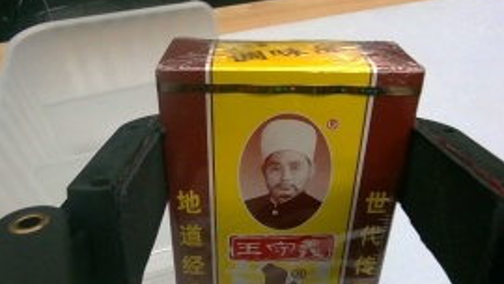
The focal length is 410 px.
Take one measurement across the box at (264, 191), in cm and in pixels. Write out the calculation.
Physical size ≈ 5.1 cm
Endpoints: (170, 191), (394, 191)
Size in the image = 394 - 170 = 224 px
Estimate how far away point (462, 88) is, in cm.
34.4
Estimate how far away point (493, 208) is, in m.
0.066
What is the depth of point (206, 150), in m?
0.089
